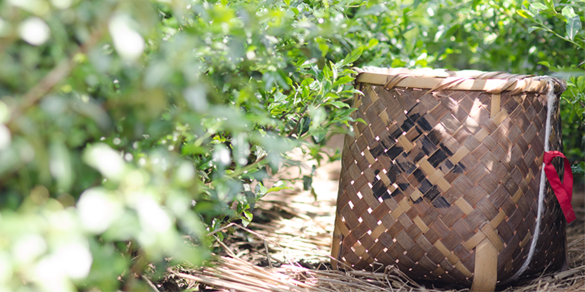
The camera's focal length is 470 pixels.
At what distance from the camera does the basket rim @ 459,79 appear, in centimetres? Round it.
74 centimetres.
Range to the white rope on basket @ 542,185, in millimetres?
787 millimetres.
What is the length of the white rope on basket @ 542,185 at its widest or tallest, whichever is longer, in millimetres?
330 millimetres.
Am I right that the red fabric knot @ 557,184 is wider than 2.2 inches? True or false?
False.
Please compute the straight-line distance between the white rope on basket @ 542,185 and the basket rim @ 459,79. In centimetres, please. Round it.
23 centimetres.
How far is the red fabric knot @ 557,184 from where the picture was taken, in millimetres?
789 millimetres.
